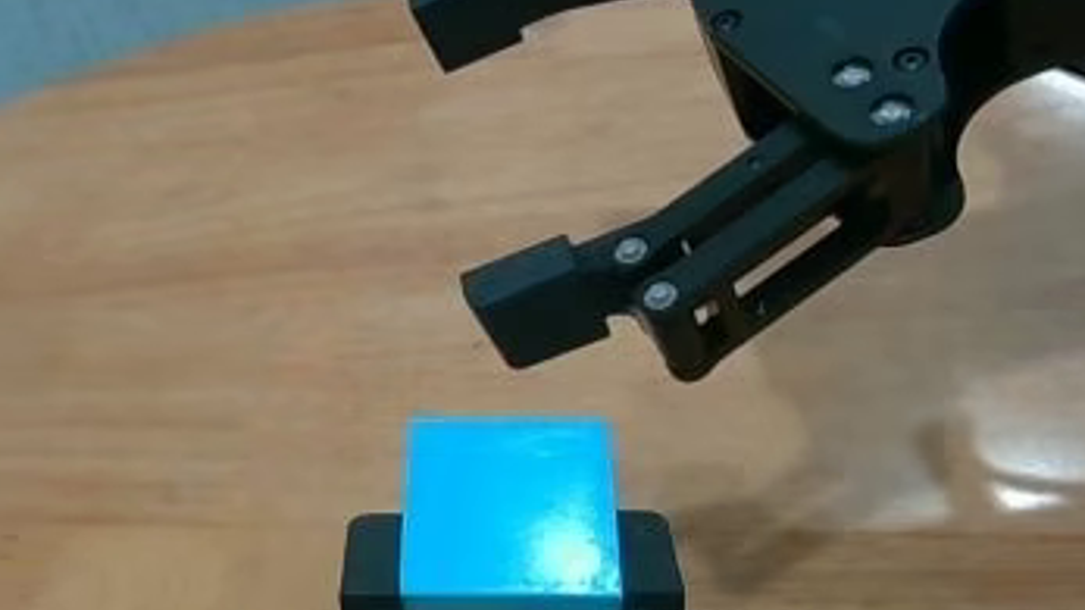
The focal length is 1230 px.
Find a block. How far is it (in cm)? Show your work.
Pixel: (511, 498)
Edges: (401, 562), (617, 567)
Apparent size = √((617 - 401)² + (567 - 562)²) = 216 px
Real size ≈ 2.8 cm
Distance from the camera = focal length · real size / apparent size = 1230 · 2.8 / 216 = 15.9 cm
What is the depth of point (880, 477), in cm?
26.6
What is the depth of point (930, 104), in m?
0.173
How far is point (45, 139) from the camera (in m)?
0.448
